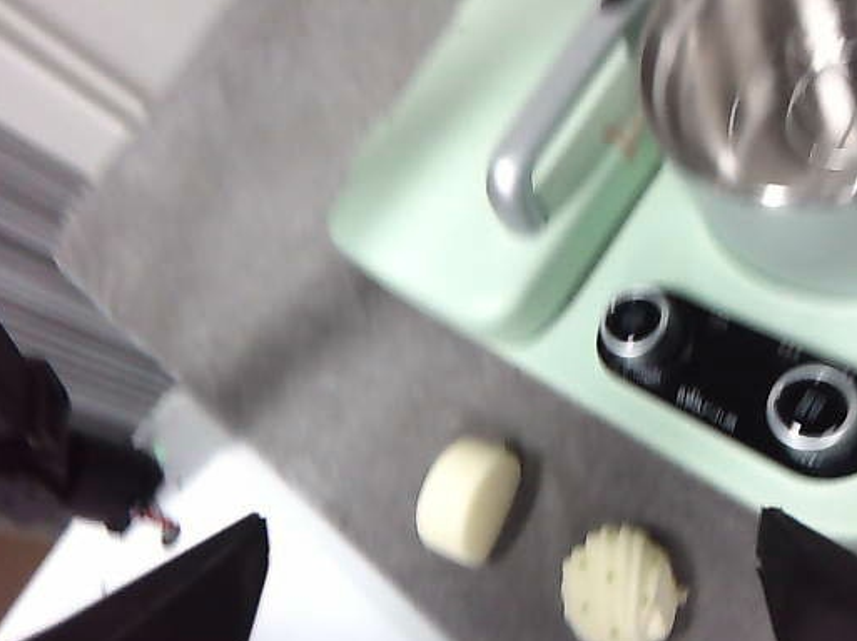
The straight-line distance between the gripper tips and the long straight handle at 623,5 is 11.5 inches.
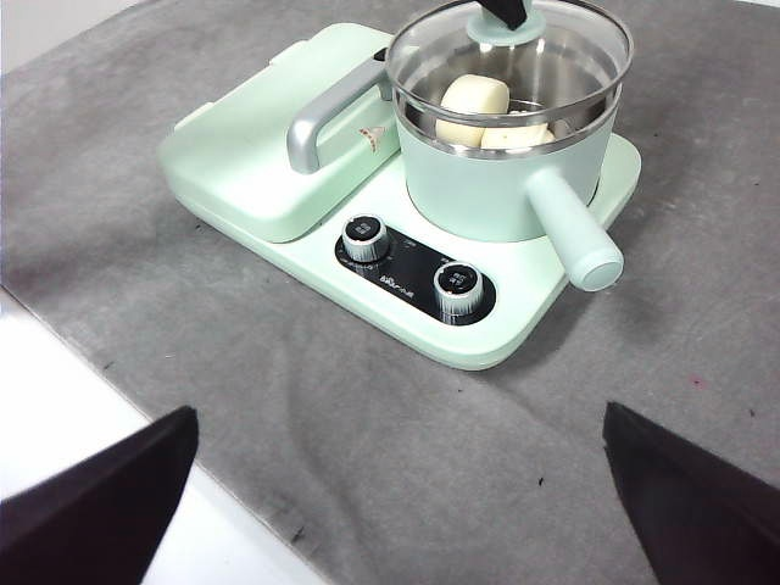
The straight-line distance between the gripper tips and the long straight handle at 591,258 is 8.6 inches.
